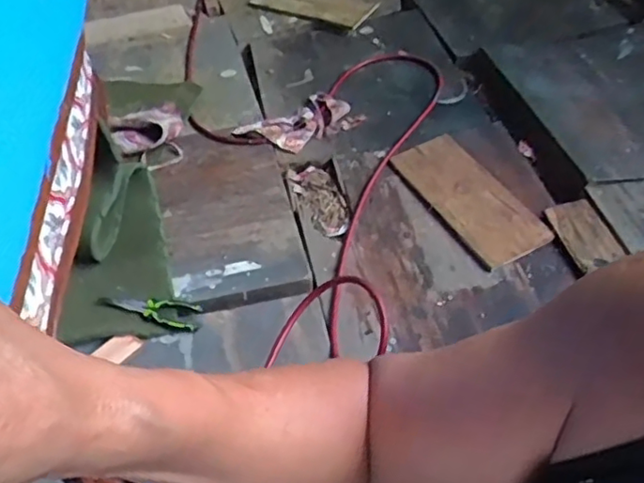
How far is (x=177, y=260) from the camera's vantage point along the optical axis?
1.297m

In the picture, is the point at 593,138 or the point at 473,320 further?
the point at 593,138

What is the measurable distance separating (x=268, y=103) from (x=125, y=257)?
28.33 inches

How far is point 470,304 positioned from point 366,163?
474 mm

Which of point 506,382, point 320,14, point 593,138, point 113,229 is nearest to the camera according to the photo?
point 506,382

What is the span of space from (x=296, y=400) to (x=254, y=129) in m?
1.349

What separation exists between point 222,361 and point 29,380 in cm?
100.0

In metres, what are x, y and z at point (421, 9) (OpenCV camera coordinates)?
(0.337, -0.780, 2.087)

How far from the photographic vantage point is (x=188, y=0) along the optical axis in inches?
88.24

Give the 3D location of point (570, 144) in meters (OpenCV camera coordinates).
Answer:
(0.622, -0.243, 1.550)

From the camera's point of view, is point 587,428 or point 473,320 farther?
point 473,320

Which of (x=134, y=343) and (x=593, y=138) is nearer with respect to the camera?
(x=134, y=343)

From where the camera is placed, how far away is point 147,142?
60.31 inches

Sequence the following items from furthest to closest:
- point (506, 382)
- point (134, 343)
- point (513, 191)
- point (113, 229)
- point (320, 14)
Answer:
point (320, 14) → point (513, 191) → point (113, 229) → point (134, 343) → point (506, 382)

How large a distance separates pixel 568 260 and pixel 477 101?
1.996 ft

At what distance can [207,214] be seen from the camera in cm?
140.6

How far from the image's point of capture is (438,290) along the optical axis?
4.155 feet

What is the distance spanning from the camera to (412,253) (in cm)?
133.3

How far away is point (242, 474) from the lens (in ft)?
0.916

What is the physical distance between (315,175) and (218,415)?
4.272 ft

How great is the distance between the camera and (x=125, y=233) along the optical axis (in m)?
1.300

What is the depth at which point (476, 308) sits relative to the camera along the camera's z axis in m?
1.254

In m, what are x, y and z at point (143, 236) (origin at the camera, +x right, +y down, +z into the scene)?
(-0.380, -0.011, 1.316)
